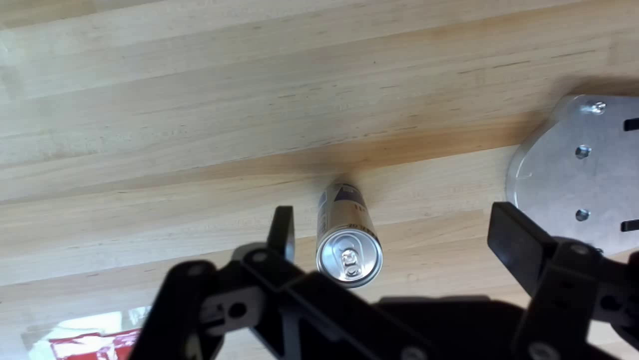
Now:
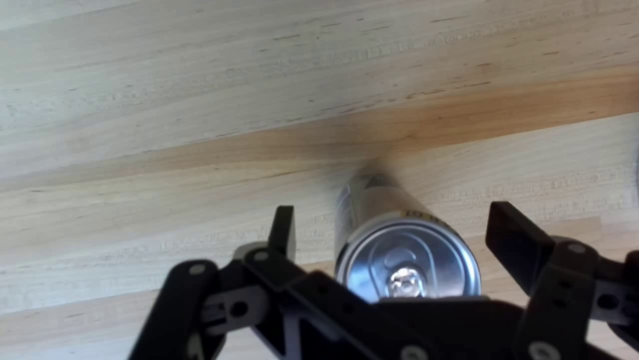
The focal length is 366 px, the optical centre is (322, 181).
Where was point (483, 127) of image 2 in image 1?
[412, 154]
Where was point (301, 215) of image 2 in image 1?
[296, 208]
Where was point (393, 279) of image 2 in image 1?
[343, 255]
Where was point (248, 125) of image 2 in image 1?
[261, 151]
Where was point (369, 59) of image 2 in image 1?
[340, 111]
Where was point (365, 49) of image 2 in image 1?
[338, 104]
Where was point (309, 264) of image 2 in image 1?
[302, 239]
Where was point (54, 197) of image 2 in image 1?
[134, 196]
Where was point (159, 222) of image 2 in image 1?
[204, 212]
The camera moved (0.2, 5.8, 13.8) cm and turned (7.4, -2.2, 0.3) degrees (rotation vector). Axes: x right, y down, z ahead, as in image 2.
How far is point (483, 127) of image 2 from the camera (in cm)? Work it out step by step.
In image 1: (412, 154)
Lens distortion: small
Without the rotation = (412, 154) rotated by (-7.4, 2.2, -0.3) degrees = (427, 201)
Parallax in y = 201 - 127 = 74 px
Pixels from centre = 201 - 181 = 20 px
Depth = (focal length * move down - pixels from centre * move ahead) / parallax = (366 * 5.8 - 20 * 13.8) / 74 = (2122.8 - 276) / 74 = 1846.8 / 74 = 25.0 cm
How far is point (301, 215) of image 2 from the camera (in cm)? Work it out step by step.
In image 1: (296, 208)
Lens distortion: small
Without the rotation = (296, 208) rotated by (-7.4, 2.2, -0.3) degrees = (310, 256)
Parallax in y = 256 - 215 = 41 px
Pixels from centre = 256 - 181 = 75 px
Depth = (focal length * move down - pixels from centre * move ahead) / parallax = (366 * 5.8 - 75 * 13.8) / 41 = (2122.8 - 1035) / 41 = 1087.8 / 41 = 26.5 cm
